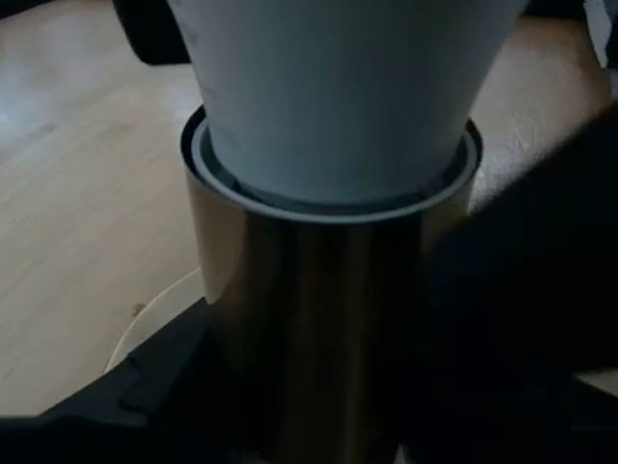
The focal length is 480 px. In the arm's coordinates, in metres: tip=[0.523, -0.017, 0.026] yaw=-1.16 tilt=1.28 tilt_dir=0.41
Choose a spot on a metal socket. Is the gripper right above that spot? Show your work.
Metal socket: at (310, 351)
Going straight down, the gripper lands at: (308, 394)
Gap right in the picture ≈ -0.003 m
Gap up in the picture ≈ -0.028 m (measured parallel to the ground, though from here the point appears above the landing spot)
Picture right, in the arm's axes = (cos(yaw), sin(yaw)) = (cos(-1.16), sin(-1.16)) = (0.399, -0.917)
Picture up, in the arm's axes = (-sin(yaw), cos(yaw)) = (0.917, 0.399)
Move = gap right × picture right + gap up × picture up = -0.003 × (0.399, -0.917) + (-0.028) × (0.917, 0.399) = (-0.027, -0.008) m
Goal = tip + move = (0.523, -0.017) + (-0.027, -0.008) = (0.496, -0.025) m
Length of the move = √((-0.027)² + (-0.008)²) = 0.028 m
Lined up (within 0.02 m)? 0.028 ≥ 0.02, so no
